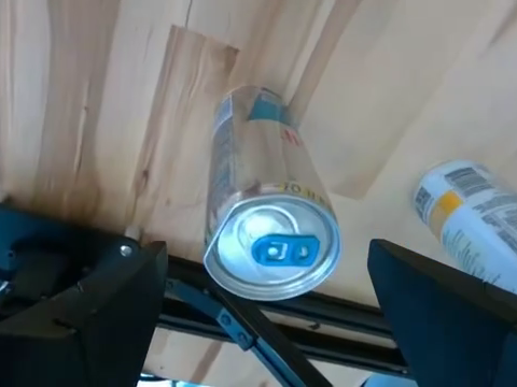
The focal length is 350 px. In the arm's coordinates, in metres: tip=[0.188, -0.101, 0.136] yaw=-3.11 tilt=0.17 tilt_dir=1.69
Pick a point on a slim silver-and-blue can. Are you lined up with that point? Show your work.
Slim silver-and-blue can: at (253, 151)
Spot straight below the gripper: (266, 223)
Offset right in the image ≈ -0.003 m
Offset up in the image ≈ 0.016 m
Image right, in the arm's axes = (cos(yaw), sin(yaw)) = (cos(-3.11), sin(-3.11)) = (-1.000, -0.032)
Image up, in the arm's axes = (-sin(yaw), cos(yaw)) = (0.032, -1.000)
Move = offset right * image right + offset up * image up = -0.003 * (-1.000, -0.032) + 0.016 * (0.032, -1.000) = (0.004, -0.016) m
Target = tip + move = (0.188, -0.101) + (0.004, -0.016) = (0.192, -0.117) m
Length of the move = sqrt(0.004^2 + (-0.016)^2) = 0.016 m
Lined up (within 0.02 m)? 0.016 < 0.02, so yes
